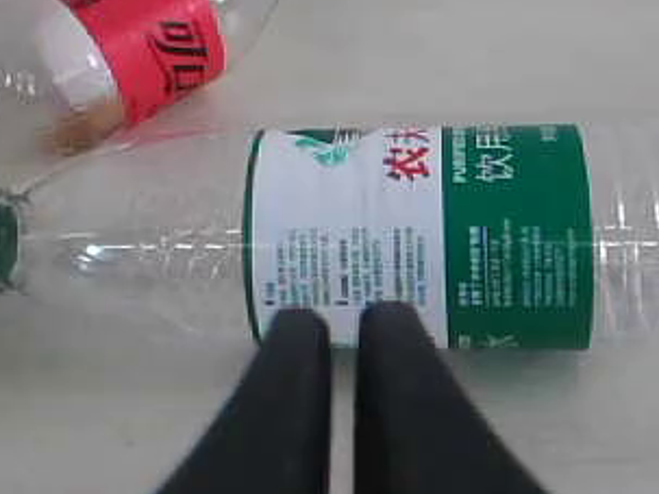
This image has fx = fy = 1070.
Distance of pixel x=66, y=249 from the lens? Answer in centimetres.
31.6 centimetres.

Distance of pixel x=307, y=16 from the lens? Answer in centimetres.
45.1 centimetres.

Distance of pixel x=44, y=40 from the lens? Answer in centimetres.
36.8 centimetres.

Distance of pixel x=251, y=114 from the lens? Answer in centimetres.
40.9 centimetres.

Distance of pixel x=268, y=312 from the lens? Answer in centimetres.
29.8 centimetres.

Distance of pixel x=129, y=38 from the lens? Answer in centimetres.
37.2 centimetres.

